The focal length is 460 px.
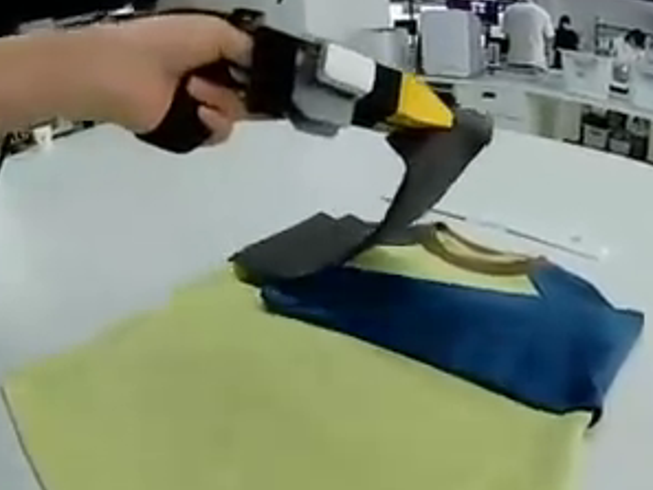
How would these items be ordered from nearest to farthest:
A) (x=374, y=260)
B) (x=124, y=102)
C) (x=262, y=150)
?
(x=124, y=102) < (x=374, y=260) < (x=262, y=150)

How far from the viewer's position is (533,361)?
0.952ft

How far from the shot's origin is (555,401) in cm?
25.5

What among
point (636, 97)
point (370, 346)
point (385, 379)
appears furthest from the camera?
point (636, 97)

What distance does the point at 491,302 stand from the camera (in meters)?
0.360

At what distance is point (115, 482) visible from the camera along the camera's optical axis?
21.2 cm

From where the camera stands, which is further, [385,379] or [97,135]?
[97,135]

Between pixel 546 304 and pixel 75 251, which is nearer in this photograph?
pixel 546 304

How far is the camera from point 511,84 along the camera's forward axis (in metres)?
2.210

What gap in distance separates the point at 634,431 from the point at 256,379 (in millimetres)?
254

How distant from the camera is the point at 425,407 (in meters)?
0.264

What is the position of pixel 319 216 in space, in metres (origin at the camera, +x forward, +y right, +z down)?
(0.534, -0.007, -0.033)

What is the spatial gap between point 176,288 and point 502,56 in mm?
4367

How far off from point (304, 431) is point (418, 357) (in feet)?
0.328

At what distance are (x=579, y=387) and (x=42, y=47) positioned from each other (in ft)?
1.191

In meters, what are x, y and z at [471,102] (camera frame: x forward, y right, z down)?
(2.340, 0.789, -0.781)

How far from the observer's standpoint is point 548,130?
251.9 centimetres

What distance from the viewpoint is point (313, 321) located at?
13.87 inches

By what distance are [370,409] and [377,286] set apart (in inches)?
5.58

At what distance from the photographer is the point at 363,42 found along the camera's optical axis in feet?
8.803

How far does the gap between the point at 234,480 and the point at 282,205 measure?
43.1 centimetres

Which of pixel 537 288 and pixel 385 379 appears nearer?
pixel 385 379

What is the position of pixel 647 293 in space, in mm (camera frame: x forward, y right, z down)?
(375, 318, 33)
